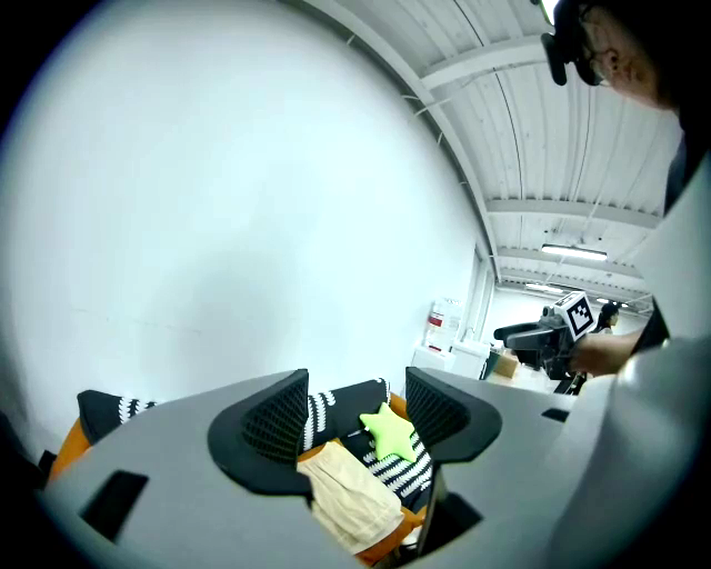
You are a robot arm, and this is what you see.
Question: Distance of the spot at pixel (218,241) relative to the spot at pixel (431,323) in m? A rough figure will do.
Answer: 1.48 m.

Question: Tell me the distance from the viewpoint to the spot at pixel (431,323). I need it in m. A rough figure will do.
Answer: 1.35 m.

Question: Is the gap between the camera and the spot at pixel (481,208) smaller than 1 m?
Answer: No.

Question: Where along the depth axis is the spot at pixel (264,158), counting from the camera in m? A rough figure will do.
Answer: 0.48 m.

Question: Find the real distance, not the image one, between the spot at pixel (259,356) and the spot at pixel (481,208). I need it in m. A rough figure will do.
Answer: 2.88 m.

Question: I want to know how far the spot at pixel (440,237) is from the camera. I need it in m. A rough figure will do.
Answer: 1.40 m.

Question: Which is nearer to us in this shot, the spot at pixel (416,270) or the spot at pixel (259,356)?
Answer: The spot at pixel (259,356).

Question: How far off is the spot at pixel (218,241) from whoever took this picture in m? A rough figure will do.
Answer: 0.44 m.

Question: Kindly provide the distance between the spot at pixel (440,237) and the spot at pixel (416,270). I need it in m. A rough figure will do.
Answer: 0.52 m.

